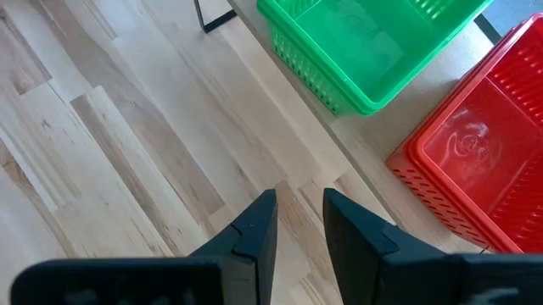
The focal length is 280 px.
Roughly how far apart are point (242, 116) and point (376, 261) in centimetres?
33.8

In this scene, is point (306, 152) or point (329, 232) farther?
point (306, 152)

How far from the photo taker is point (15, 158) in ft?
1.100

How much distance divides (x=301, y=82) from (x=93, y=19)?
1.090 ft

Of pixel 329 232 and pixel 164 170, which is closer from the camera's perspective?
pixel 329 232

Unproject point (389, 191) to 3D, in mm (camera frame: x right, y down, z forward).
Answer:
(98, 32, 237)

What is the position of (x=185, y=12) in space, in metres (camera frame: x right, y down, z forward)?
(-0.133, -0.207, 0.398)

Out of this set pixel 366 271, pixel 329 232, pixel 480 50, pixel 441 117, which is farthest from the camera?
pixel 480 50

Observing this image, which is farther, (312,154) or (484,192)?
(312,154)

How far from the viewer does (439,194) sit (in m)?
0.184

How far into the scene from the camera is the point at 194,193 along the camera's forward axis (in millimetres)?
357

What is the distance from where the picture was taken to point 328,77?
0.182 metres

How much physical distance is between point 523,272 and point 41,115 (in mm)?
461

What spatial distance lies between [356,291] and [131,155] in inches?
13.84

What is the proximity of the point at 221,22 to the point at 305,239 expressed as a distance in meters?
0.333

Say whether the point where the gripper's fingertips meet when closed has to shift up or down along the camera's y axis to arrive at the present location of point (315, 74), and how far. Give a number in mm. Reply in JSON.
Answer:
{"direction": "up", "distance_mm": 76}

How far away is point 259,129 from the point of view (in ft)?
1.261

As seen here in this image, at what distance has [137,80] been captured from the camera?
1.222 ft

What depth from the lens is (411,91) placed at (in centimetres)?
25.7

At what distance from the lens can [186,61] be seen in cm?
38.6

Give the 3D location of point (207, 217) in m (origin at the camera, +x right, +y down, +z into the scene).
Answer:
(-0.089, 0.082, 0.355)

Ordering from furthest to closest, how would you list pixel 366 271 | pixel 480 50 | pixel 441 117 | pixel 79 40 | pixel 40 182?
pixel 79 40
pixel 40 182
pixel 480 50
pixel 441 117
pixel 366 271

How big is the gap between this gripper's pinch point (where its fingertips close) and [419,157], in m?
0.105

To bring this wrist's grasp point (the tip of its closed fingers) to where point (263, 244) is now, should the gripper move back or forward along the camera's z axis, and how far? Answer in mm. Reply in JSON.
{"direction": "back", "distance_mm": 46}

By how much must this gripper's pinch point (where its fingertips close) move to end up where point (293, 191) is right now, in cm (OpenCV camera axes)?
(1.4, 3.3, 26.7)

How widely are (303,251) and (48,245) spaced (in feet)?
1.019

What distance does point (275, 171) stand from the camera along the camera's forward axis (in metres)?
0.377
